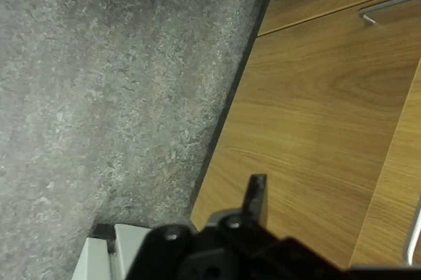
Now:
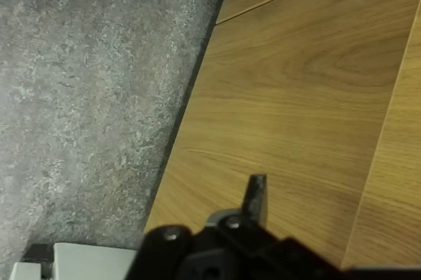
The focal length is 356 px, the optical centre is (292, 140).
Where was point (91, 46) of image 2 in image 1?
[150, 55]
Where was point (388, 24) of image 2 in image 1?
[403, 55]
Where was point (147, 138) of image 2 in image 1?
[193, 136]
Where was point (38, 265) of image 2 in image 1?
[104, 241]
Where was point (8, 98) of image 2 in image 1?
[82, 99]
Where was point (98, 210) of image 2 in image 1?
[150, 197]
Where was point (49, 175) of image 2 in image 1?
[112, 166]
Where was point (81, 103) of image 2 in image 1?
[140, 105]
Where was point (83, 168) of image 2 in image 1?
[139, 161]
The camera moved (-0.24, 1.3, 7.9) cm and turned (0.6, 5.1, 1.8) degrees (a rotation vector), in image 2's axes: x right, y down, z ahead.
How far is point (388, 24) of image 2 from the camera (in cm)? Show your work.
Match in image 1: (403, 55)
Lens distortion: small
Without the rotation = (403, 55) rotated by (-0.6, -5.1, -1.8) degrees = (366, 58)
Shift in y = 58 - 24 = 34 px
Pixels from centre = 58 - 140 = -82 px
Depth = (focal length × move down - pixels from centre × move ahead) / shift = (356 × 1.3 - (-82) × 7.9) / 34 = (462.8 - (-647.8)) / 34 = 1110.6 / 34 = 32.7 cm
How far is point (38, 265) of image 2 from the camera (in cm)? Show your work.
Match in image 1: (104, 241)
Lens distortion: small
Without the rotation = (104, 241) rotated by (-0.6, -5.1, -1.8) degrees = (64, 257)
Shift in x = 64 - 38 = 26 px
Pixels from centre = 64 - 292 = -228 px
Depth = (focal length × move right - pixels from centre × move ahead) / shift = (356 × (-0.24) - (-228) × 7.9) / 26 = (-85.44 - (-1801.2)) / 26 = 1715.76 / 26 = 66.0 cm
